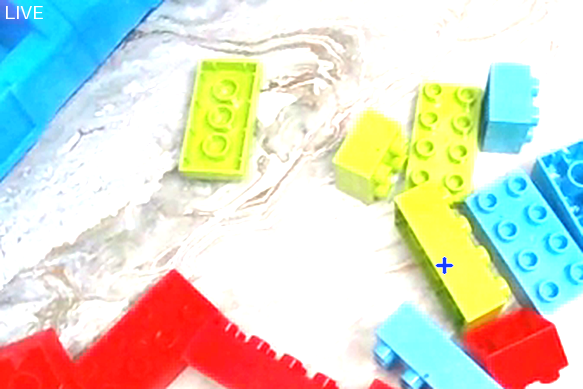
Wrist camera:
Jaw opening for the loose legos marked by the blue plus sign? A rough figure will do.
2 cm
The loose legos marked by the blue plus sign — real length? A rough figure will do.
7 cm
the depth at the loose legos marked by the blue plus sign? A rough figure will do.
29 cm
